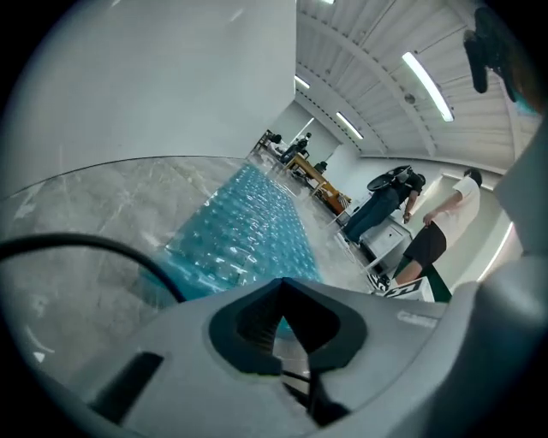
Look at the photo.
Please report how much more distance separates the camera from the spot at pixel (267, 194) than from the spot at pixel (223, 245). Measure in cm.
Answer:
41.0 cm.
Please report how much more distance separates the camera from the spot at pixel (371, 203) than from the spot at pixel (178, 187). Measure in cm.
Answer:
148.1 cm.
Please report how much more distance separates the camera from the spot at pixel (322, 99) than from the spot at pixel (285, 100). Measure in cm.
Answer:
299.8 cm.
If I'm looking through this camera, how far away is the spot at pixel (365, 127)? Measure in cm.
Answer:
329.9 cm.
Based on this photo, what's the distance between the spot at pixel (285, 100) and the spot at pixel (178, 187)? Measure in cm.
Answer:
82.5 cm.
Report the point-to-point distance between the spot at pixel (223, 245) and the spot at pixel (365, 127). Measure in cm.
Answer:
524.4 cm.
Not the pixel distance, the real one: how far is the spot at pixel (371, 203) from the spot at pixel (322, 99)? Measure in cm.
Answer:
454.7 cm.
